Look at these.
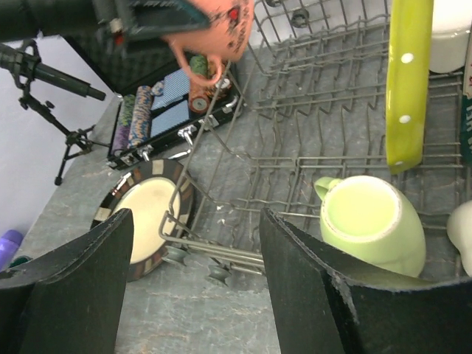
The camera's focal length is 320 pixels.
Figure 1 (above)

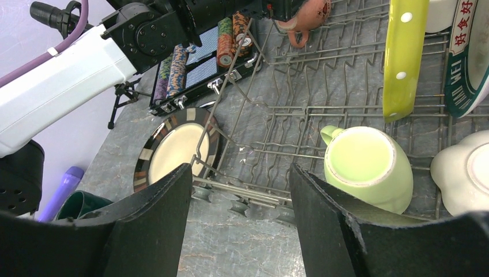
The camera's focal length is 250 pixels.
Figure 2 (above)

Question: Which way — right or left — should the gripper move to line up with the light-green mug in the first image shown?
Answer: right

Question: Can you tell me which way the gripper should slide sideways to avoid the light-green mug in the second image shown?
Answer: left

